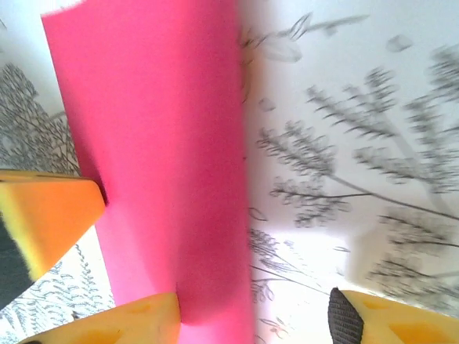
Query: vertical gripper-frame offset to the pink sheet at (157,156)? I need it in millimetres.
Result: up 36 mm
Query: Do I correct left or right to get aligned with the pink sheet at (157,156)?
Result: left
Query: If the gripper moves 60 mm in the direction it points, is it still short of the pink sheet at (157,156), or not? Write 1 for yes and 0 for no.
Result: 0
